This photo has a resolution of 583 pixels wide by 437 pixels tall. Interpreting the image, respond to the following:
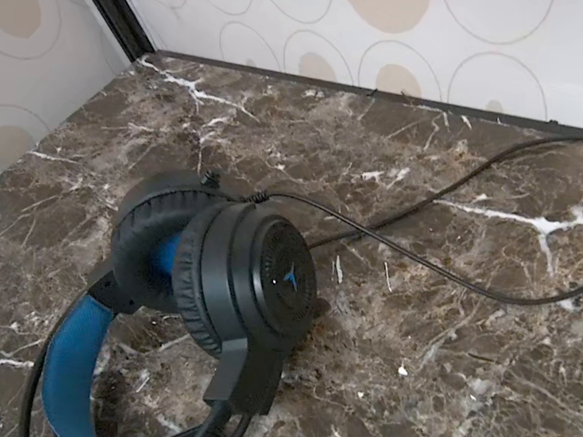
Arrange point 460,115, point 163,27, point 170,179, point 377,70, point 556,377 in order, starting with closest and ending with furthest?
1. point 556,377
2. point 170,179
3. point 460,115
4. point 377,70
5. point 163,27

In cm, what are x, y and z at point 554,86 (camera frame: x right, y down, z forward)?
(23.4, -10.9, 44.2)

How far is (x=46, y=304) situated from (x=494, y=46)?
17.82 inches

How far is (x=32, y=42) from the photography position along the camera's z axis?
0.764 metres

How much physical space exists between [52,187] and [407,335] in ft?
1.493

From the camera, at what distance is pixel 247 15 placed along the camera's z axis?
2.159 feet

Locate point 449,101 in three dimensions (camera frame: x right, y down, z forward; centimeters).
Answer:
(16.5, -11.0, 52.9)

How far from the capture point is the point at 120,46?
2.754 feet

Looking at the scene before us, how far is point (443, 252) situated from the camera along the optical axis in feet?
1.251

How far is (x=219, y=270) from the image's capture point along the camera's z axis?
0.315 meters

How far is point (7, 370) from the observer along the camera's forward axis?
0.468 m

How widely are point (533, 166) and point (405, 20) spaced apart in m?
0.192

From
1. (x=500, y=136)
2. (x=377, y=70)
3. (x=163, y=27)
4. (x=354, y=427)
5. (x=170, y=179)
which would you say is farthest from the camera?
(x=163, y=27)

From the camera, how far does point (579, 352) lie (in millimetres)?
290

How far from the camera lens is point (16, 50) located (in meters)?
0.754

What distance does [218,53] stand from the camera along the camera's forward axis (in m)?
0.744

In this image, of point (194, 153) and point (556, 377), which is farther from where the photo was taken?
point (194, 153)

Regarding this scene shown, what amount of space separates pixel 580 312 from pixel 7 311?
0.486 meters

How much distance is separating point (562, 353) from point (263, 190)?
30.4cm

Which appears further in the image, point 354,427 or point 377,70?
point 377,70

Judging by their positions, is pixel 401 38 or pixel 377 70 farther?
pixel 377 70

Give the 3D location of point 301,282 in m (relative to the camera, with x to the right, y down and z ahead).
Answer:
(0.010, 0.042, 0.356)

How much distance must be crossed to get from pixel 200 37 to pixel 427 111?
369mm
